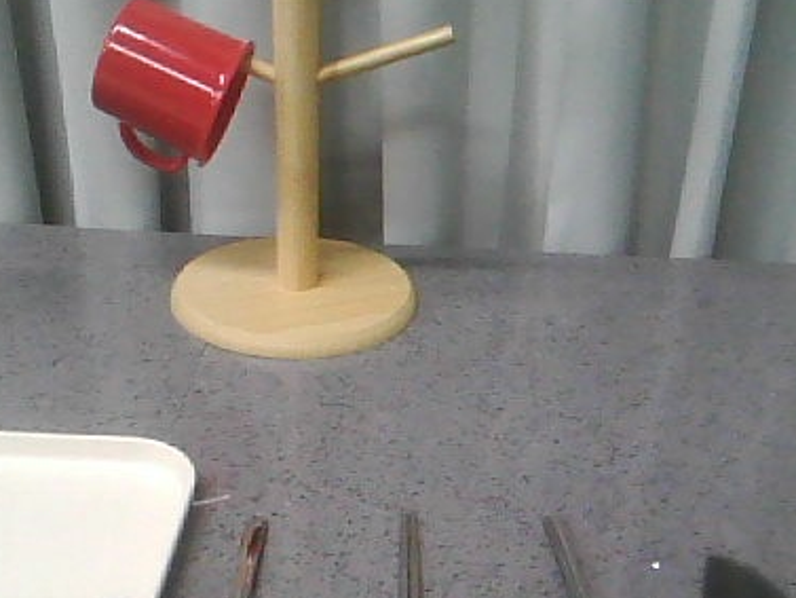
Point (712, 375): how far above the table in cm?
0.0
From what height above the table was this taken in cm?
29.4
